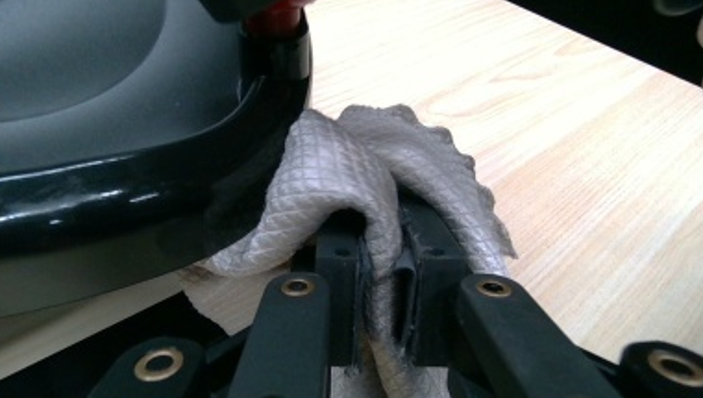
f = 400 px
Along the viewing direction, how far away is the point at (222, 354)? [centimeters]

6.6 cm

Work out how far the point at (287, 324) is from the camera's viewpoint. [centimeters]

6.2 cm

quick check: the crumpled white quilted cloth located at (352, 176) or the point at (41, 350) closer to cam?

the crumpled white quilted cloth located at (352, 176)

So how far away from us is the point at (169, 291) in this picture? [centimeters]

17.0 cm

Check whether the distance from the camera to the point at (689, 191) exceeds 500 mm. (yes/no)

no

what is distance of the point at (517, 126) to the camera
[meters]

0.276 m

